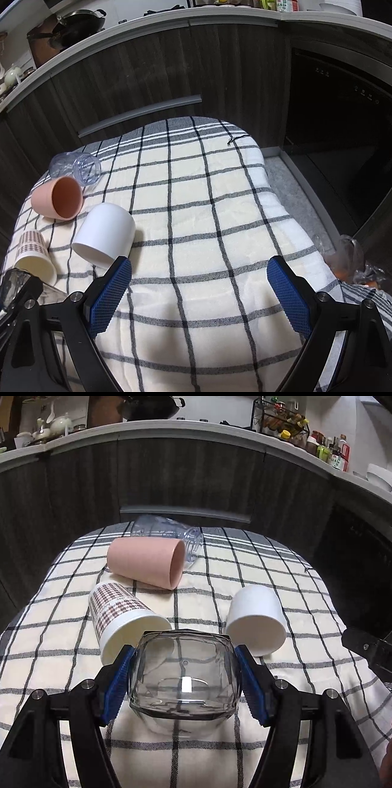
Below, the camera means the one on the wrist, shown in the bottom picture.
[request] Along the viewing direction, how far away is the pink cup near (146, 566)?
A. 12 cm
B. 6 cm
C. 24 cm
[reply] C.
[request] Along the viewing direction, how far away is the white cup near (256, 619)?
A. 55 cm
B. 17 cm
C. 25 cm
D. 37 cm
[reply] B.
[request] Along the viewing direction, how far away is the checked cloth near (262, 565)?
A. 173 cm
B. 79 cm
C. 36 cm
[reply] C.
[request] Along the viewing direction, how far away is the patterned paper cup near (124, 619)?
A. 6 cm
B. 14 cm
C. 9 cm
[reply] B.
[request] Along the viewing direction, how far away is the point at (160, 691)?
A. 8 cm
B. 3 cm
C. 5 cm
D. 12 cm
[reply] A.
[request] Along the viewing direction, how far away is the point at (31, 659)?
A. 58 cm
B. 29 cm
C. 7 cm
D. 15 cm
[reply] D.
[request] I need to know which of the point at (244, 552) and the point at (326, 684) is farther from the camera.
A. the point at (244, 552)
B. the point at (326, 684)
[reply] A.
